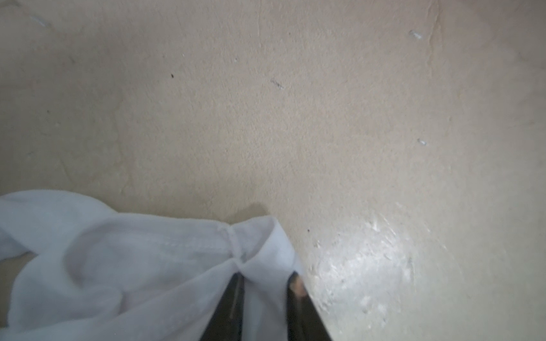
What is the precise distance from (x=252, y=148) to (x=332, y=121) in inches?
1.69

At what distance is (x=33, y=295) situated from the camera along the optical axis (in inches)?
3.33

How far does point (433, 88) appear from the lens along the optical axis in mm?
116

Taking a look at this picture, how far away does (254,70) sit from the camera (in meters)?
0.107

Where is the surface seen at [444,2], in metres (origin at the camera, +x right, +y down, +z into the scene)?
(0.092, -0.085, 0.116)

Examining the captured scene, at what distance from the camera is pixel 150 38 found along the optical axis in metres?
0.103

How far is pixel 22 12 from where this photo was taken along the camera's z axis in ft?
0.319

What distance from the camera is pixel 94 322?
0.088 m

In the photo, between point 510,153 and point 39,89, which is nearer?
point 39,89

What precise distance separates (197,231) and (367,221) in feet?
0.276

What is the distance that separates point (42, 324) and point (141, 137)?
8.1 cm

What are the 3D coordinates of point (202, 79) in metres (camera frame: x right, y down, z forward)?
(-0.035, -0.043, 0.105)

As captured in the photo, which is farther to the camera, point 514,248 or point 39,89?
point 514,248

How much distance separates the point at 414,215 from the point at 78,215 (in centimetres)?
16.1

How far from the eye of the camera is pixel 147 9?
102 millimetres

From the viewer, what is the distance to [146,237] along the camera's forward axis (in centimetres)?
9.7

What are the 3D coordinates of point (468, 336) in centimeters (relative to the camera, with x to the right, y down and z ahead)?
(10.1, 8.0, 11.9)

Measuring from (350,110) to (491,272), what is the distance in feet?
0.359

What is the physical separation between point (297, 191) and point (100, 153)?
9.8cm

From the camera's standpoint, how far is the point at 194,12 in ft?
0.342
